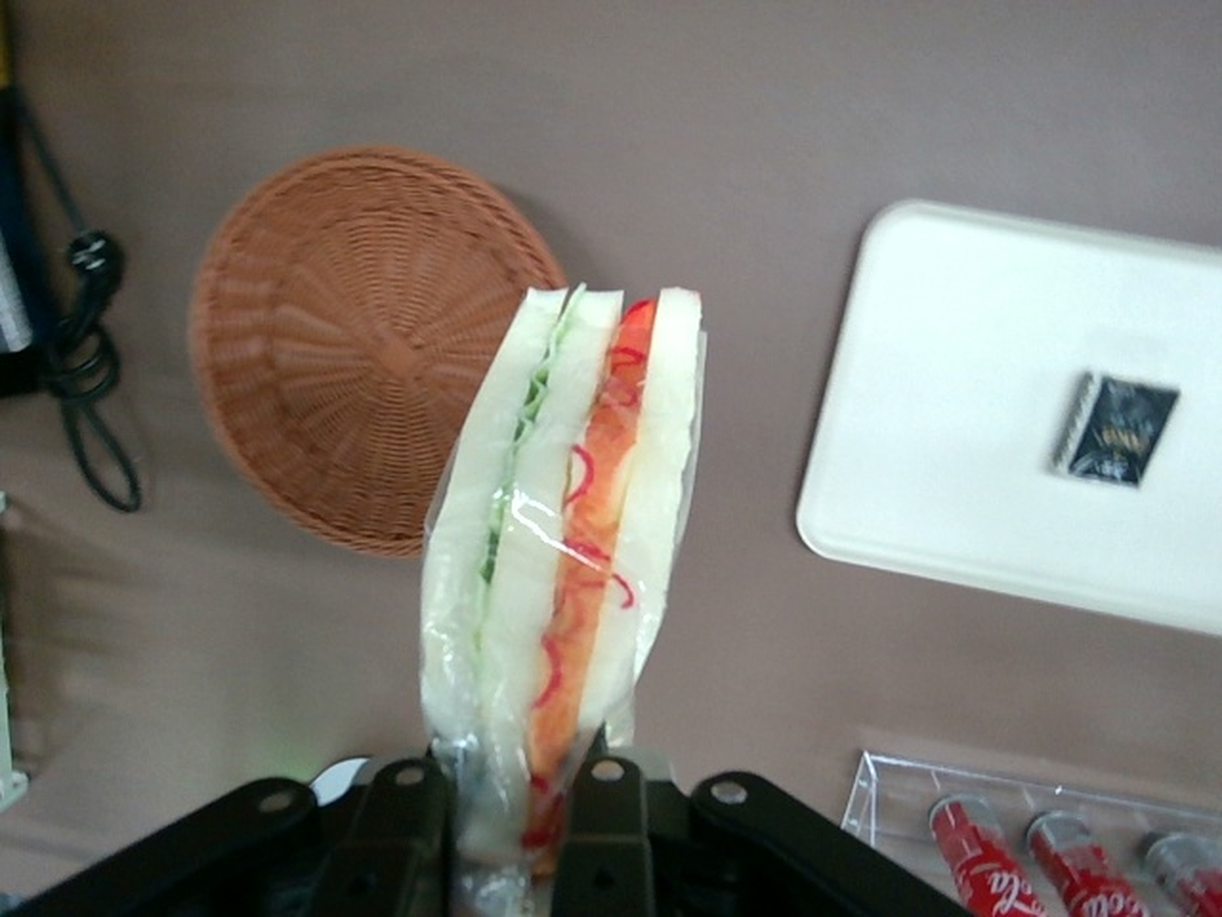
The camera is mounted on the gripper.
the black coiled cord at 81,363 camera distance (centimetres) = 60.0
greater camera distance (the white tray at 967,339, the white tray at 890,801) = white tray at 890,801
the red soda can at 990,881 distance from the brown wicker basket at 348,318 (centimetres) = 64.6
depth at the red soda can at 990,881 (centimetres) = 54.9
